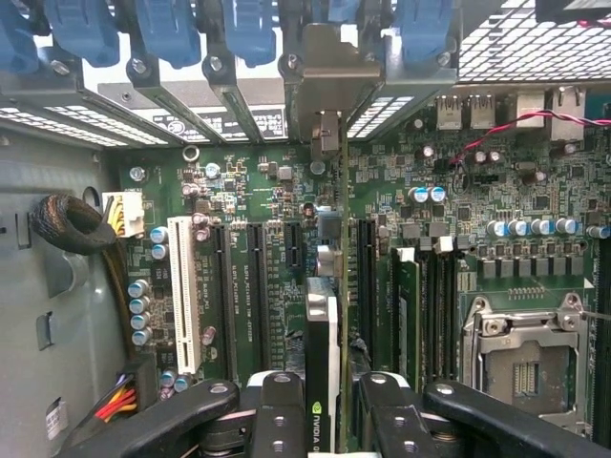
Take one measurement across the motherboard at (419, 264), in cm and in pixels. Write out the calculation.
Physical size: about 26.6 cm
Opposite edges: (144, 238), (599, 281)
Size in the image = sqrt((599 - 144)^2 + (281 - 238)^2) = 457 px
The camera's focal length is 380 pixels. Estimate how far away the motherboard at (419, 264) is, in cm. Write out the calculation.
Distance from the camera = focal length * physical size / size in the image = 380 * 26.6 / 457 = 22.1 cm
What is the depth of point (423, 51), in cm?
9.3
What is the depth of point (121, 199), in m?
0.188
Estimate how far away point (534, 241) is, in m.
0.217
